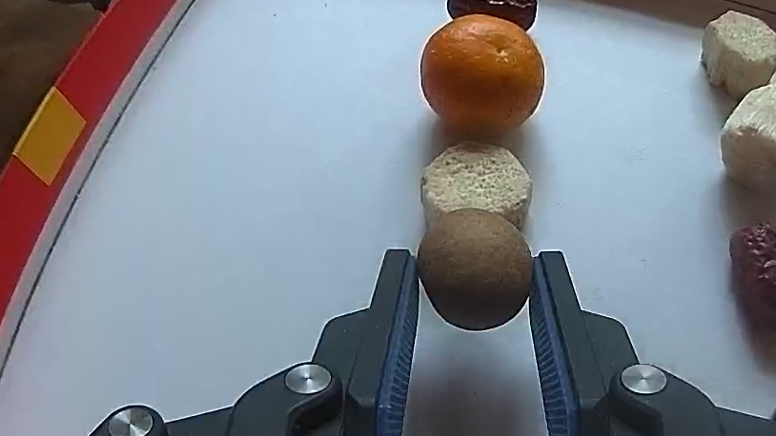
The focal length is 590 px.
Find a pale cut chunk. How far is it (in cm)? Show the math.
Pixel: (476, 184)
Edge pixels: (420, 187), (532, 187)
Size in the image = 532 − 420 = 112 px
Actual size ≈ 2.7 cm
Distance = focal length × actual size ÷ size in the image = 590 × 2.7 ÷ 112 = 14.2 cm
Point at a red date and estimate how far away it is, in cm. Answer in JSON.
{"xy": [769, 277], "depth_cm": 13.2}
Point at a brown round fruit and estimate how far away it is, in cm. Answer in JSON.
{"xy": [476, 269], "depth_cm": 11.0}
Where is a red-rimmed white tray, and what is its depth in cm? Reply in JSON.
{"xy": [49, 129], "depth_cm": 14.1}
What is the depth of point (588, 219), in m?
0.16
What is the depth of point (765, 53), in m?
0.17
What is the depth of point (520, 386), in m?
0.13
